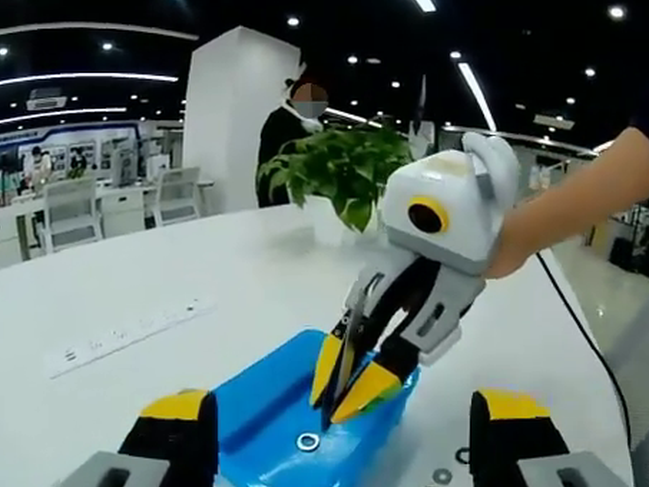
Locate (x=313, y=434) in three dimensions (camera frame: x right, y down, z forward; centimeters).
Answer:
(-1.1, 15.6, 21.2)

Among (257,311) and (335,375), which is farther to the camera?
(257,311)

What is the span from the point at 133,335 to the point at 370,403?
12.92 inches

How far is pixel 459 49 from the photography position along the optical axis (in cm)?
314.5

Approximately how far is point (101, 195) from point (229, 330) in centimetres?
235.0

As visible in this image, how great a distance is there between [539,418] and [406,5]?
12.118 feet

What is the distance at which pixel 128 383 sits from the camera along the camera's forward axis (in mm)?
244

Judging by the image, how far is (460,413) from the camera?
9.25 inches

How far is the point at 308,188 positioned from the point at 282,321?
39.6cm

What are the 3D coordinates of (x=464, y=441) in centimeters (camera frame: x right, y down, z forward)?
(12.0, 17.2, 20.0)

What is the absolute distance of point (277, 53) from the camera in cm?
316.5

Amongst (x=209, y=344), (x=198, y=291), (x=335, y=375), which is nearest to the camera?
(x=335, y=375)

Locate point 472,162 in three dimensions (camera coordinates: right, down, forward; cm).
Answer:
(8.8, -5.0, 16.2)

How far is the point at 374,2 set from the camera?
2.491 m

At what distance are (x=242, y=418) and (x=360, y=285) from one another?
14.9 cm

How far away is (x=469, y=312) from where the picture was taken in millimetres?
440

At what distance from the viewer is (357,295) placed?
20.1 cm

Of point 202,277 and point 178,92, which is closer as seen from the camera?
point 202,277

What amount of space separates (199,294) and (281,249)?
0.288 m

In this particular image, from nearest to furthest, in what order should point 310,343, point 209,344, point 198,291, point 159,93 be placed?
point 310,343 → point 209,344 → point 198,291 → point 159,93

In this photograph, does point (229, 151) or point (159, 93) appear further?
point (159, 93)

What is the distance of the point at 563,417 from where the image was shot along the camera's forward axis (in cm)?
19.8

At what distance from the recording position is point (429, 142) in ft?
6.248
